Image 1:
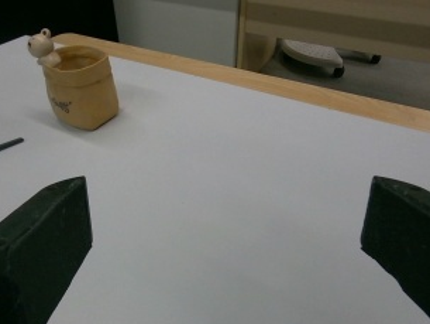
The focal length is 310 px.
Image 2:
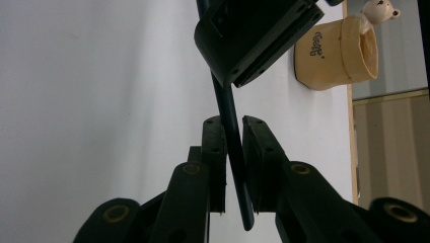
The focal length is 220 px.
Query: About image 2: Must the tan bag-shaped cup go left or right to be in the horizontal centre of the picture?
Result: left
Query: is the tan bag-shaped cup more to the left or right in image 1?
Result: left
